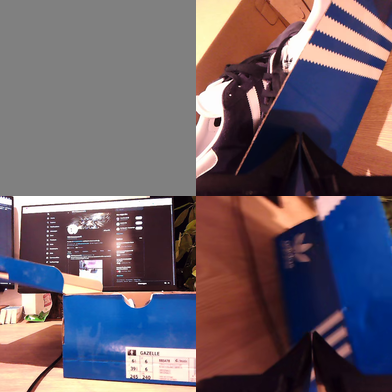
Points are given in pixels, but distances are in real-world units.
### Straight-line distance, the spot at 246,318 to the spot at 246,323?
0.7 cm

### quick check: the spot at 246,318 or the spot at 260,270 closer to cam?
the spot at 246,318

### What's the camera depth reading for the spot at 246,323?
25.4 cm

